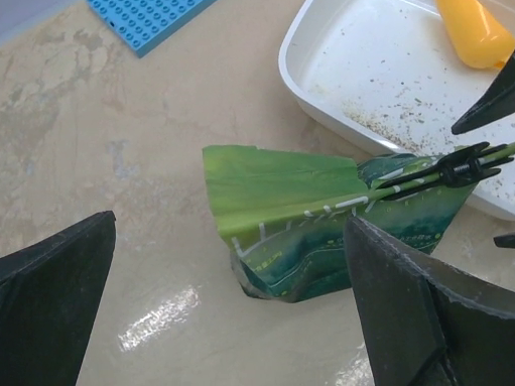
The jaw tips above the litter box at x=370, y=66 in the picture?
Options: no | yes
no
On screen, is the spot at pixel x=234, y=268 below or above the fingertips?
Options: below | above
below
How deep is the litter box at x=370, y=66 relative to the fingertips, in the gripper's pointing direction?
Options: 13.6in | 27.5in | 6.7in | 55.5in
13.6in
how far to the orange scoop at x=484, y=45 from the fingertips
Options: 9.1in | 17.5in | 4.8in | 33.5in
17.5in
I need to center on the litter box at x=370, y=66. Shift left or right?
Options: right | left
right
